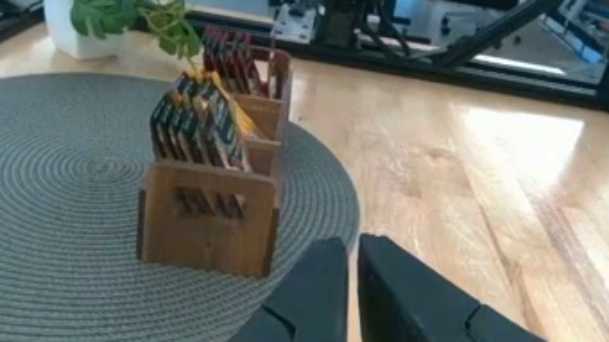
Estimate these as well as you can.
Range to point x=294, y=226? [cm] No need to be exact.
~40 cm

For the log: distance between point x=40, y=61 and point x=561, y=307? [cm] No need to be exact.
~53 cm

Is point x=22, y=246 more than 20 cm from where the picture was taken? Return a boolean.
True

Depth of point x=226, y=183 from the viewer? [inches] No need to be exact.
~12 in

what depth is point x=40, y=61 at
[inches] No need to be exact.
~23 in

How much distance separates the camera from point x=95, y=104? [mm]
~517 mm

